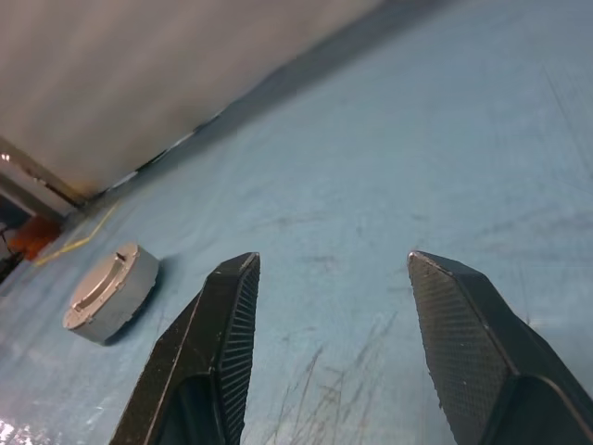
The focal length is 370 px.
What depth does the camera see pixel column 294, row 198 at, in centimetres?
31.0 centimetres
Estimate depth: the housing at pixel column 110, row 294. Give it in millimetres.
308 millimetres
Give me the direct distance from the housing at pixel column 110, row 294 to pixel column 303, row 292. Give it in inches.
7.1 inches
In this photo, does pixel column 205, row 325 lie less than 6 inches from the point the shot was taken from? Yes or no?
Yes
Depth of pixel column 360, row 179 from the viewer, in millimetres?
269 millimetres
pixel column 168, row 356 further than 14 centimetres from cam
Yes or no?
No
